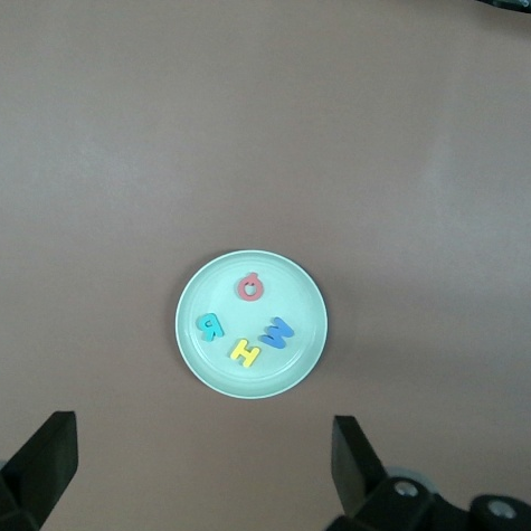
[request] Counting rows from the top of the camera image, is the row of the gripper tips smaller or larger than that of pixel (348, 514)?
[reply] Smaller
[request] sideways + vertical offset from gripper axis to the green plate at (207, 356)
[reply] 25 millimetres to the left, 87 millimetres down
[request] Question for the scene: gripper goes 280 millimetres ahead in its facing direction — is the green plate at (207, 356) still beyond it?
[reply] Yes
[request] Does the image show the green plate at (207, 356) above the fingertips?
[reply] Yes
